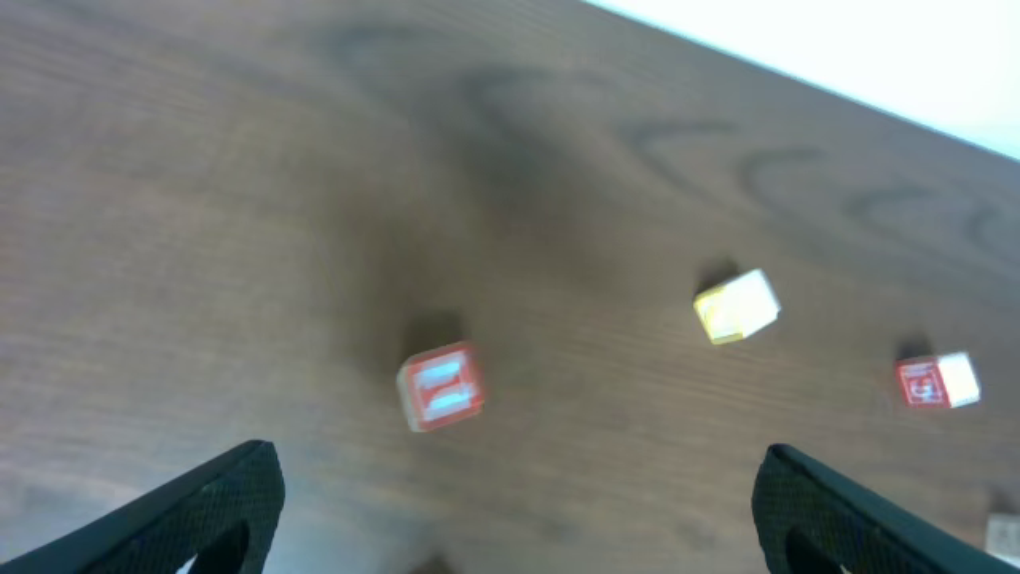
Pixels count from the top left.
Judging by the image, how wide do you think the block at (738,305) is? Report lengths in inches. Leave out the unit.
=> 1.8
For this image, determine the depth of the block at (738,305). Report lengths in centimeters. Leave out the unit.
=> 30.3
